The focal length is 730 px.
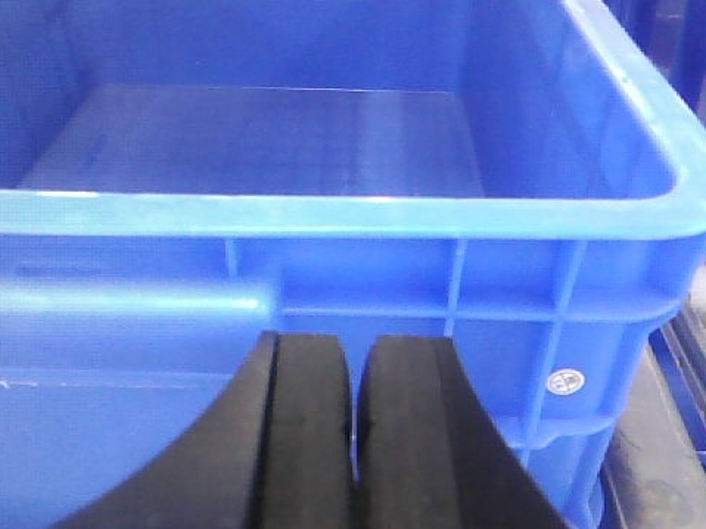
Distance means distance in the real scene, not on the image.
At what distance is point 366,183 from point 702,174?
0.963ft

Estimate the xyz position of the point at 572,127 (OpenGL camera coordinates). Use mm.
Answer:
(81, 51, -269)

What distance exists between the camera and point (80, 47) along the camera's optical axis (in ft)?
1.709

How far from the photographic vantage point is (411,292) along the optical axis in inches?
7.18

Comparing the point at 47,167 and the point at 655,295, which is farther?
the point at 47,167

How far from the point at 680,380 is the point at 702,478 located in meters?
0.134

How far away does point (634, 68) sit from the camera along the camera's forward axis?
0.232m

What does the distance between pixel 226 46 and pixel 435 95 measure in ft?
0.538

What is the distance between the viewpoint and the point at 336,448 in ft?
0.297

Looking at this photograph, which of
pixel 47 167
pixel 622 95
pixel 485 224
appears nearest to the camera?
pixel 485 224

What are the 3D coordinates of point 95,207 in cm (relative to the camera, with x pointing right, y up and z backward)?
(-5.9, 1.3, -16.5)

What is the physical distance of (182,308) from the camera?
17.3 cm

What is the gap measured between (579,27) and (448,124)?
256mm

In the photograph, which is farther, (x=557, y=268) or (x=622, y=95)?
(x=622, y=95)

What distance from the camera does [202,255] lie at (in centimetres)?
17.2

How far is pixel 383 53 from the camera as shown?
1.784ft

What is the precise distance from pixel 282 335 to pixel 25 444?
136 millimetres

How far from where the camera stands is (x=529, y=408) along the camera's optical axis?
0.210 meters

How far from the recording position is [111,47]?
0.542 m

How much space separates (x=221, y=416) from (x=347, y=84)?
19.50 inches

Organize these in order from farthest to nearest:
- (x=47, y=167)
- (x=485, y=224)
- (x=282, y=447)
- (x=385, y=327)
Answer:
1. (x=47, y=167)
2. (x=385, y=327)
3. (x=485, y=224)
4. (x=282, y=447)

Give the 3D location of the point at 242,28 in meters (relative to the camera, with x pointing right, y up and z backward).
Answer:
(-0.083, 0.177, -0.536)

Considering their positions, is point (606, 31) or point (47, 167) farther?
point (47, 167)
